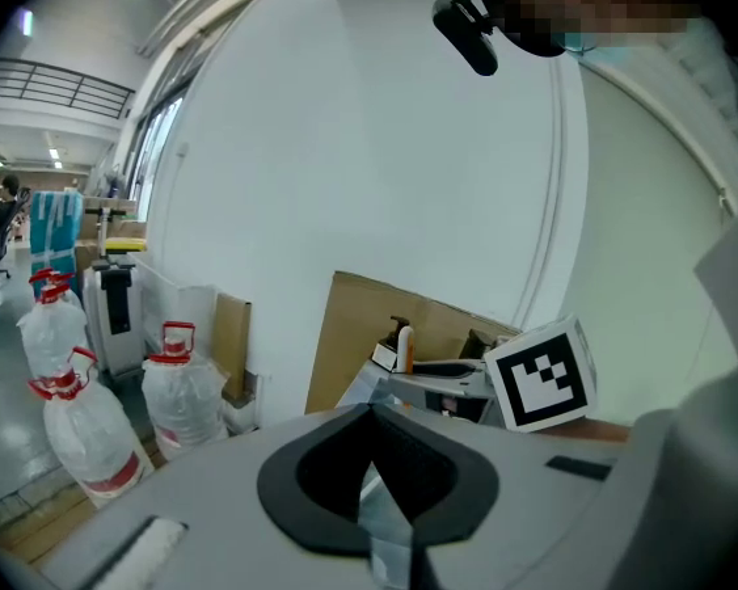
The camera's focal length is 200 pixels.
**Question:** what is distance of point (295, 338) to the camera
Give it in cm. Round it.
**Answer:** Seen from the camera, point (295, 338) lies at a depth of 67 cm.

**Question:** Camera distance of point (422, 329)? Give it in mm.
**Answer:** In camera coordinates, point (422, 329) has a depth of 532 mm.

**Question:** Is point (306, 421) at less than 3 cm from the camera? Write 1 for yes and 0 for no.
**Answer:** 0

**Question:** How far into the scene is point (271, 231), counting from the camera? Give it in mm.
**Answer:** Along the camera's viewing axis, point (271, 231) is 652 mm out.

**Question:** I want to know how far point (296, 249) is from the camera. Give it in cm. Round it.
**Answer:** Point (296, 249) has a depth from the camera of 63 cm.

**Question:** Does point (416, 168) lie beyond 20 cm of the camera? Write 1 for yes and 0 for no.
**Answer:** 1

